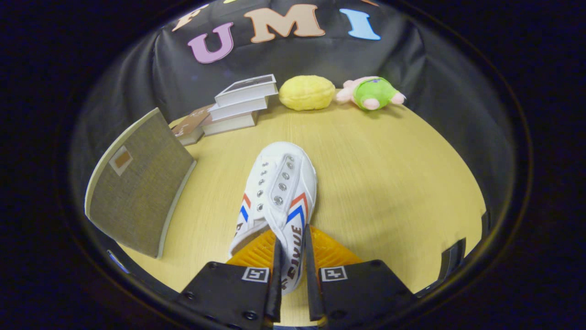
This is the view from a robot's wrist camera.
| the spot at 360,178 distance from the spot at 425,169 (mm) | 154 |
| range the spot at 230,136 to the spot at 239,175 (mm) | 173 |
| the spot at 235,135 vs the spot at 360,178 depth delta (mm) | 145 |
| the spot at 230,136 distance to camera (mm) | 366 |
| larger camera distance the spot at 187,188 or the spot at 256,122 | spot at 256,122 |
